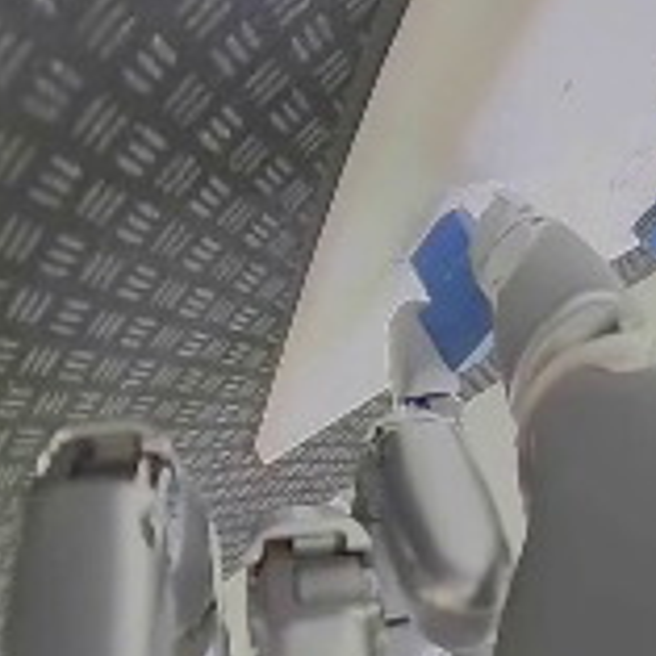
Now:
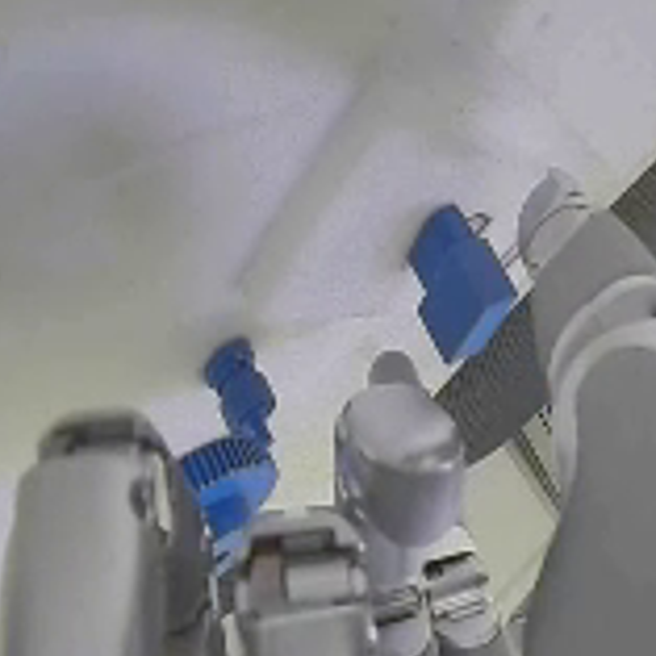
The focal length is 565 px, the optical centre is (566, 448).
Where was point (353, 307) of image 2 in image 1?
out of view
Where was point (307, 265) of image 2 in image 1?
out of view
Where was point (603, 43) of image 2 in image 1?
out of view
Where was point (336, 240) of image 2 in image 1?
out of view
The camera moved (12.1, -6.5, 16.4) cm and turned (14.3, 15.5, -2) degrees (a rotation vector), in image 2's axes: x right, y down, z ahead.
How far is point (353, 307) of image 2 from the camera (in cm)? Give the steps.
In image 1: out of view, so can't triangulate
Estimated depth ≈ 14.4 cm
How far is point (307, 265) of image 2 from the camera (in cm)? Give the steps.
In image 1: out of view, so can't triangulate
Estimated depth ≈ 11.3 cm
